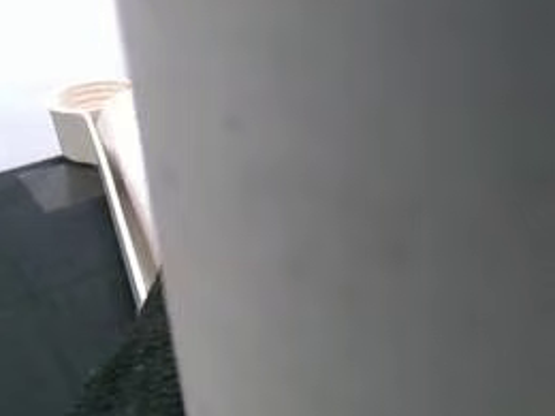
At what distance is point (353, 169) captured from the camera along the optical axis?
0.055 m

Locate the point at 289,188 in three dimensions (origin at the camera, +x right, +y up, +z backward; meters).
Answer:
(0.001, 0.001, -0.057)

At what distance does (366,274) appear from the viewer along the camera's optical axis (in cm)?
5.6

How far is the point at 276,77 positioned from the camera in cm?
5.5

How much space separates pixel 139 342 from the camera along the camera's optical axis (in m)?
0.081

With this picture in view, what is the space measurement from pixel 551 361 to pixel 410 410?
0.033 ft

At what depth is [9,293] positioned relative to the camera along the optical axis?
456mm

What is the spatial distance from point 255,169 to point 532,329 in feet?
0.070

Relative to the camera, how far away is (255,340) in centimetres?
6.2

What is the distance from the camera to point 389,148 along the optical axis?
2.11 inches

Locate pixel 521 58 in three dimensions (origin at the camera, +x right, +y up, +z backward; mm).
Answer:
(14, 9, -49)

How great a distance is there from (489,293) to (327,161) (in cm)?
1.4

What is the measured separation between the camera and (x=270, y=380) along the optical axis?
0.062 m

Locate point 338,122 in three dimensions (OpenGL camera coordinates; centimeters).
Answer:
(0.4, 0.5, -5.5)

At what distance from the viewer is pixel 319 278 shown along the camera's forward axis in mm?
57
